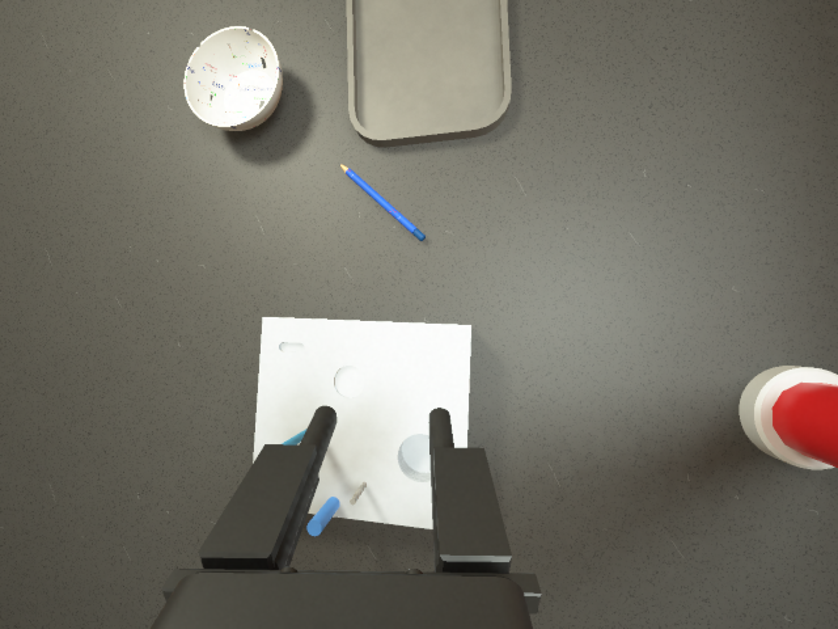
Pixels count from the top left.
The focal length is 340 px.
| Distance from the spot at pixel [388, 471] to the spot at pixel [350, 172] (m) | 0.32 |
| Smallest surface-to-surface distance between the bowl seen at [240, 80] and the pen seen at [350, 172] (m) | 0.09 |
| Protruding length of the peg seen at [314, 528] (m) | 0.04 |
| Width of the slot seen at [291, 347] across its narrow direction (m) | 0.01 |
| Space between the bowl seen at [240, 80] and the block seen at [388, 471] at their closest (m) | 0.22 |
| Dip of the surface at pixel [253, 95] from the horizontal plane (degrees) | 0 |
